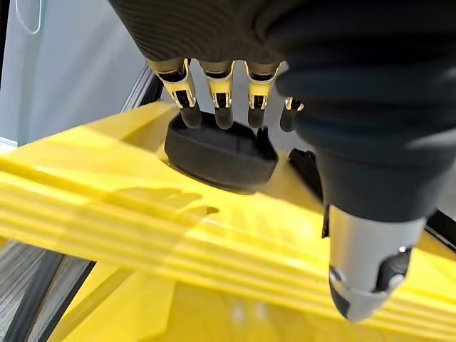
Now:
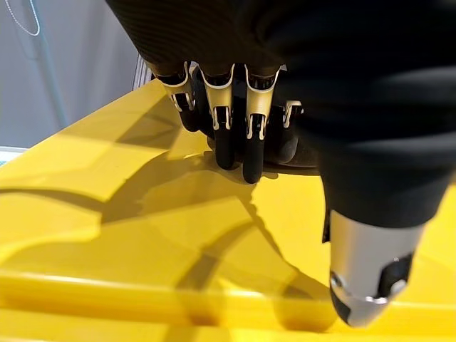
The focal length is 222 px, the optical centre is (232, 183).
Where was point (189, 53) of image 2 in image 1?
on the gripper
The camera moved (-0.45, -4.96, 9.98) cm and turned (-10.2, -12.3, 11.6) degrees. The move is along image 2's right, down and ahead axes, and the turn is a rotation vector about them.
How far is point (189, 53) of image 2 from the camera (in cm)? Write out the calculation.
Match in image 1: it moves with the camera, so can't triangulate
Estimated depth ≈ 8.6 cm
